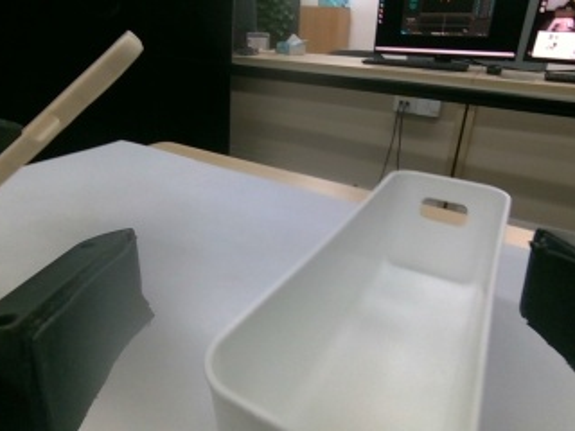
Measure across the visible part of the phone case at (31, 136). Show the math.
Physical span ≈ 1.5 cm
Endpoints: (23, 127), (43, 148)
Span in the image = √((43 - 23)² + (148 - 127)²) = 29 px
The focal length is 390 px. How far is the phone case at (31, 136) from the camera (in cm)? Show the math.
Depth = focal length × physical span / span in the image = 390 × 1.5 / 29 = 20.2 cm
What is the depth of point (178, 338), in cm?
28.7
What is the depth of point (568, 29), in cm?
143.3
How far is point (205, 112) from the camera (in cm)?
155.2
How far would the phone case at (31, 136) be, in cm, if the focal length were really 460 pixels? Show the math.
Depth = focal length × physical span / span in the image = 460 × 1.5 / 29 = 23.8 cm
